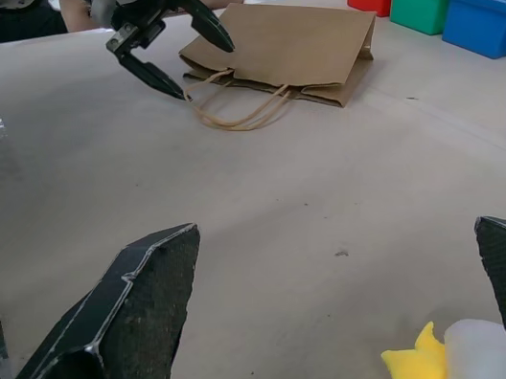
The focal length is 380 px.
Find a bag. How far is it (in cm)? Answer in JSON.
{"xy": [310, 54], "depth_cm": 41.9}
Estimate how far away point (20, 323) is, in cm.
19.9
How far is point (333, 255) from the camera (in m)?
0.23
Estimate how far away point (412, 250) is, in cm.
23.7
